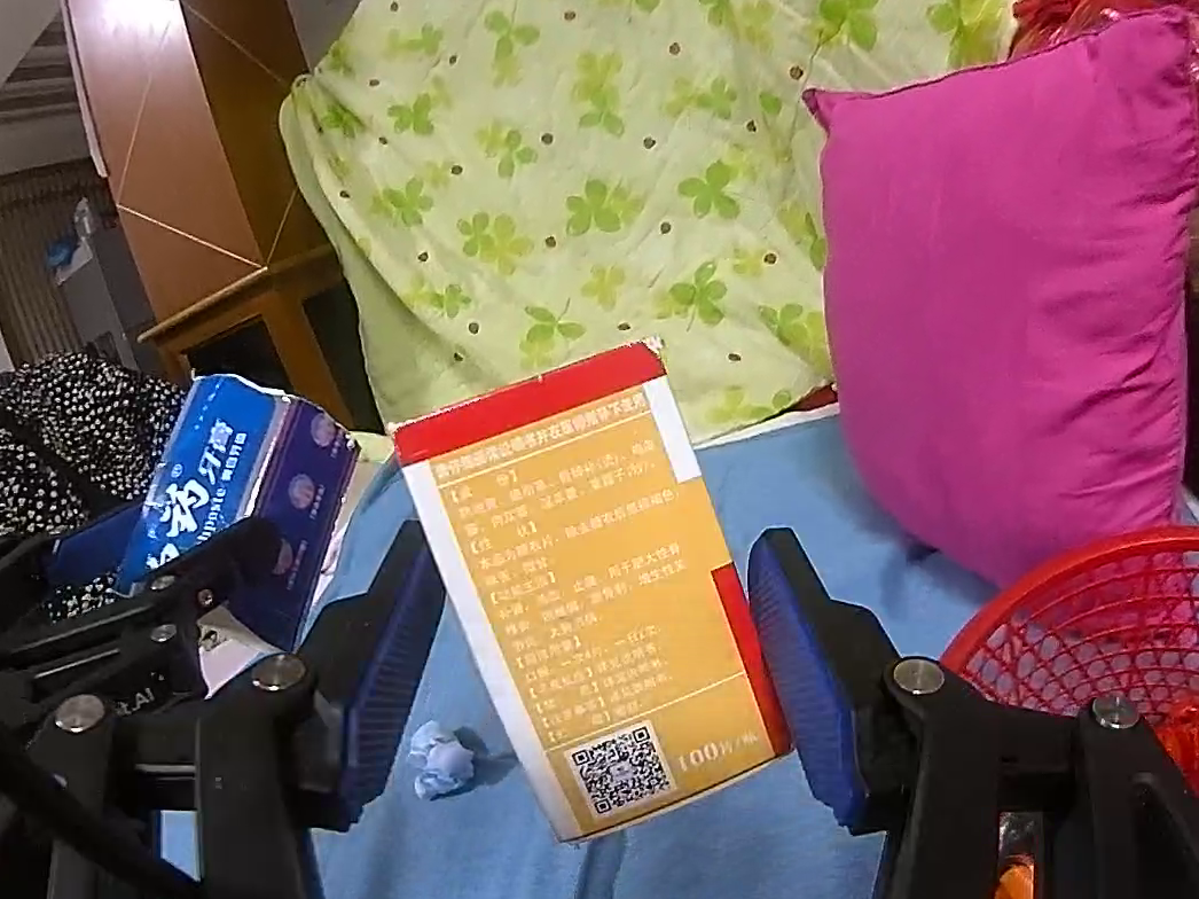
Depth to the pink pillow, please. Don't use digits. thirty-three centimetres
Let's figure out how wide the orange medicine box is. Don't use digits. five centimetres
